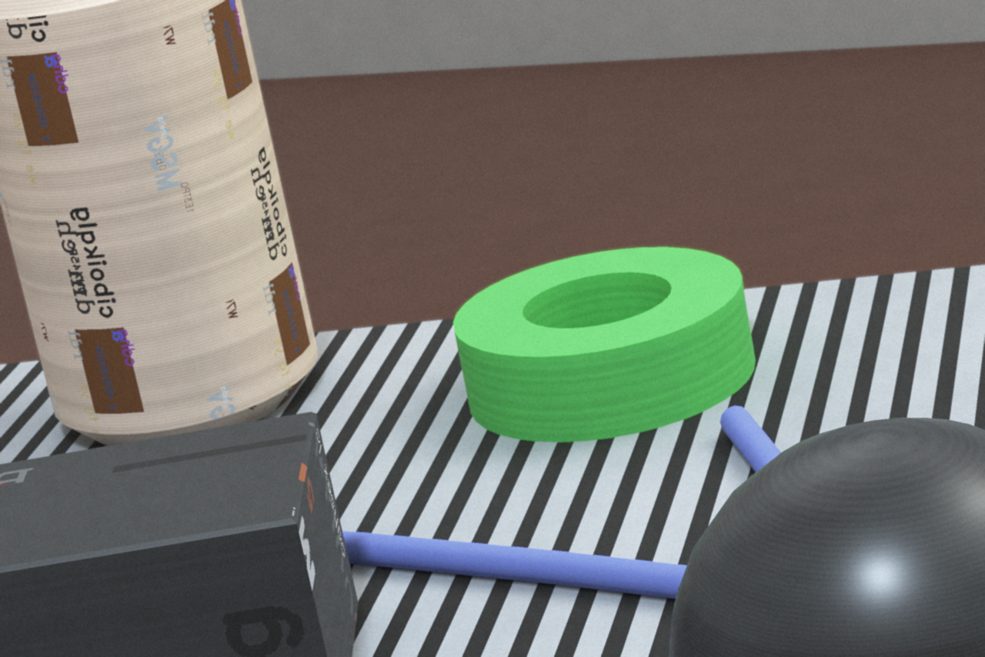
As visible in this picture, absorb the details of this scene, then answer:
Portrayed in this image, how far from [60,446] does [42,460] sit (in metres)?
0.121

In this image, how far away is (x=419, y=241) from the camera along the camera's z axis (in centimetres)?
314.5

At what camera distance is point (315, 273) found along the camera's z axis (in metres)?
3.105

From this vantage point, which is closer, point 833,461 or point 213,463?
point 833,461

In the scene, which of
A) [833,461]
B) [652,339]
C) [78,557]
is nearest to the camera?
[833,461]

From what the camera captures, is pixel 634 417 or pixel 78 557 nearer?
pixel 78 557

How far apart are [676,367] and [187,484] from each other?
127 millimetres

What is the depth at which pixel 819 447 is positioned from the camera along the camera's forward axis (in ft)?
1.257

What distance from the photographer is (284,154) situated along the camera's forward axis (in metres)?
3.585

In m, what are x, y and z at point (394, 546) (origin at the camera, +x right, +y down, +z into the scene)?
(-0.018, 0.041, 0.529)

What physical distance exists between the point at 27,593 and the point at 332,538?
2.36 inches

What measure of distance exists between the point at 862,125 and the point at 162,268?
270.9 centimetres

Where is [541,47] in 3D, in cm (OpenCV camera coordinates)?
(6.5, -37.5, 375.8)

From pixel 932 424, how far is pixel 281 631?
0.132 m

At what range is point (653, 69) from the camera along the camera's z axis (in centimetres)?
364.1

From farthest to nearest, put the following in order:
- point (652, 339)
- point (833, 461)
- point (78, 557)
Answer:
point (652, 339) → point (78, 557) → point (833, 461)

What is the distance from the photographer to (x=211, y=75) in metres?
0.592

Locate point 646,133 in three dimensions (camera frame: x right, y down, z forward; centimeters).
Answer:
(18.4, -23.4, 337.7)

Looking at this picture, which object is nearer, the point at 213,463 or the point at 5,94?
the point at 213,463

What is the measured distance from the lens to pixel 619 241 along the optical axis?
118.71 inches

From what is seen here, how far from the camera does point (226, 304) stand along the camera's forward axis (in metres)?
0.603

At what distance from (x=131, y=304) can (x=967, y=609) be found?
0.278 meters

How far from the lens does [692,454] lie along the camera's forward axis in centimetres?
55.8
